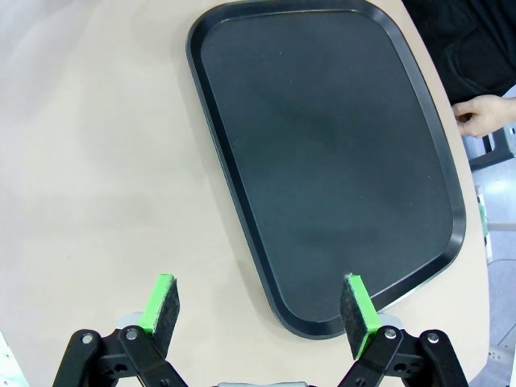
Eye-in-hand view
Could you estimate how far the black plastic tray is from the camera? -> 273 millimeters
